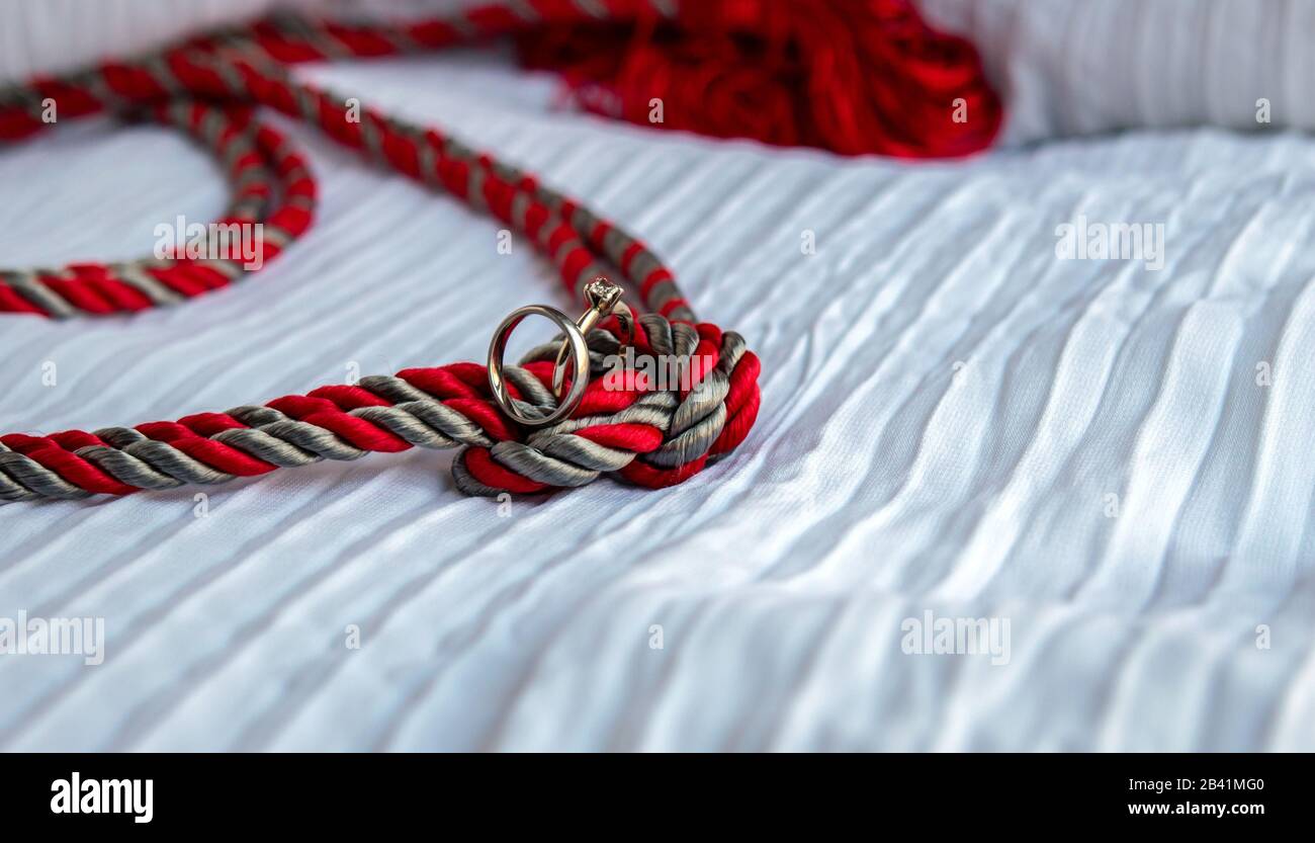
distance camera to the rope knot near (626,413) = 354 mm
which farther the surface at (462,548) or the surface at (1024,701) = The surface at (462,548)
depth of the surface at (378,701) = 308 mm
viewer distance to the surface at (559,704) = 301 mm
